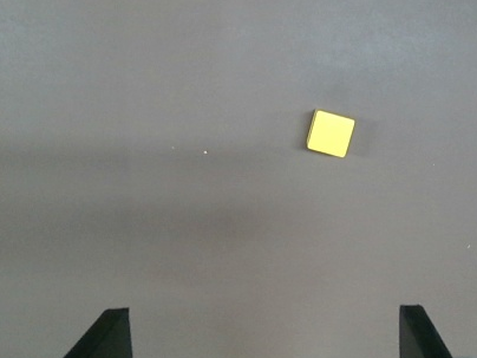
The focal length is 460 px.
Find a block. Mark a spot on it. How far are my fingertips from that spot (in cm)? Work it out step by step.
Where the fingertips would meet: at (265, 314), depth ~ 16.4 cm
Block: at (330, 132), depth ~ 59.1 cm
Ahead = object depth - fingertip depth = 59.1 - 16.4 = 42.7 cm
Right of the fingertips ~ 5.5 cm
Down from the fingertips ~ -8.0 cm
Straight-line distance = sqrt(ahead**2 + right**2 + down**2) = sqrt(42.7**2 + 5.5**2 + (-8.0)**2) = 43.8 cm
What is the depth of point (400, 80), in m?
0.605
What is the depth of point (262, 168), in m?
0.624
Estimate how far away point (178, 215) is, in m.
0.635
